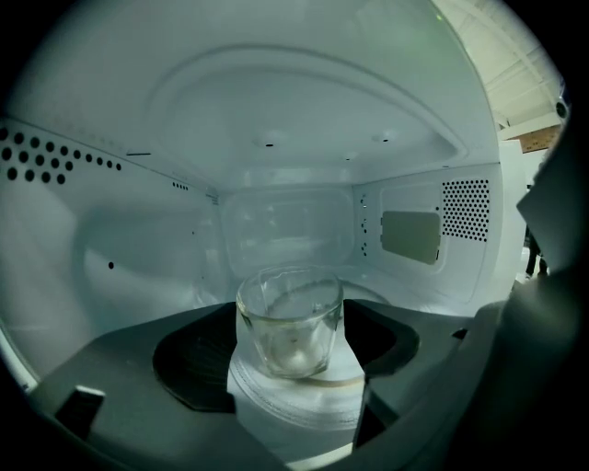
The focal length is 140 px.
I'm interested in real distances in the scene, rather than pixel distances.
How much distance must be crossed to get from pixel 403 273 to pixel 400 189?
13.5cm

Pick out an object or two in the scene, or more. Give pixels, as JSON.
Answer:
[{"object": "cup", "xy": [289, 336]}, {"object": "turntable", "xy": [295, 408]}]

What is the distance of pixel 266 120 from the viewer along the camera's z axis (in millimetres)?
79

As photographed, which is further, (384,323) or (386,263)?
(386,263)

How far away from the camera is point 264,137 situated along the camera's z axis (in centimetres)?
10.2

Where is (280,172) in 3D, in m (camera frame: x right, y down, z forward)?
(-0.018, -0.089, 0.197)

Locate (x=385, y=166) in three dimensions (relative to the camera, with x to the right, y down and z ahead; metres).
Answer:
(0.138, -0.099, 0.174)

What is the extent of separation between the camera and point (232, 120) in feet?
0.236

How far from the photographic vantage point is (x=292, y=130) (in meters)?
0.096

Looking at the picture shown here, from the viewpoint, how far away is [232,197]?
9.23 inches

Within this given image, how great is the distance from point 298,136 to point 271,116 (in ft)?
0.121

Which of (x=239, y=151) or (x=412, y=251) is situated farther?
(x=412, y=251)

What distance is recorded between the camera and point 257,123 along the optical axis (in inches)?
3.22

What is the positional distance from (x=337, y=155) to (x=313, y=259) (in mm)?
204

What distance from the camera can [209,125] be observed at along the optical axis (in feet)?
0.232

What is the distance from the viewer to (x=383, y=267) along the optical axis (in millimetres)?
226

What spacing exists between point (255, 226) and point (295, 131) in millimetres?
186

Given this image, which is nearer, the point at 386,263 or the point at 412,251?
the point at 412,251
